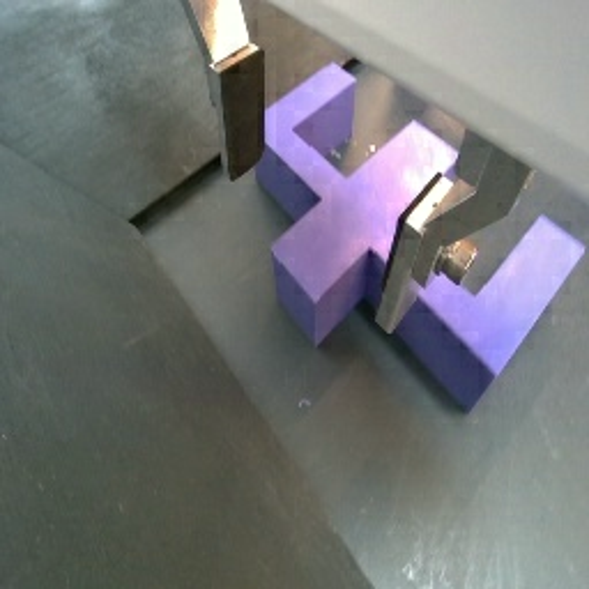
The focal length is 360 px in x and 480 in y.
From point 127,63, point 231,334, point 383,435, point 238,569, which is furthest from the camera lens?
point 127,63

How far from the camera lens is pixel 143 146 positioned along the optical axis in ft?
0.683

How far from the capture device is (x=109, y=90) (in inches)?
7.89

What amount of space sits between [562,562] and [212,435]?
13.1 cm

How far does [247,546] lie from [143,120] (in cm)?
18.2

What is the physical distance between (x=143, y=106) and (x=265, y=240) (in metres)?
0.092

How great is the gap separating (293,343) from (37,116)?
16.1 centimetres

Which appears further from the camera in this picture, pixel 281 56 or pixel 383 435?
pixel 281 56

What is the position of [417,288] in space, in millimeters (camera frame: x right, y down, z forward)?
(48, -2, 133)

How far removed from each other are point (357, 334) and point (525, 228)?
0.109 metres

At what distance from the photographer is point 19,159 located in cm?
17.7

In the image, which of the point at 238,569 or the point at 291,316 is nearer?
the point at 238,569

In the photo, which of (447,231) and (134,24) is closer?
(447,231)

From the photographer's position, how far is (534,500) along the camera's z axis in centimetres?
13.9

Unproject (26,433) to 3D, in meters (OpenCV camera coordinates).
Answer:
(-0.064, 0.025, 0.087)

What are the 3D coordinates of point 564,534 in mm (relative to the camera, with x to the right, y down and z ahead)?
(103, 67, 133)

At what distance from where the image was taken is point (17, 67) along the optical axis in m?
0.183

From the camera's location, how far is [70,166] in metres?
0.194

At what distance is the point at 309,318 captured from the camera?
0.162 meters

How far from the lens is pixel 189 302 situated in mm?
189

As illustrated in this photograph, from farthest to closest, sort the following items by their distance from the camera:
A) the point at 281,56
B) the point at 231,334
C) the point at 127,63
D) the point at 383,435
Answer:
the point at 281,56
the point at 127,63
the point at 231,334
the point at 383,435

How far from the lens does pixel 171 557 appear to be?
0.088 meters

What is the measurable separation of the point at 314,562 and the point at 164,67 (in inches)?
8.20
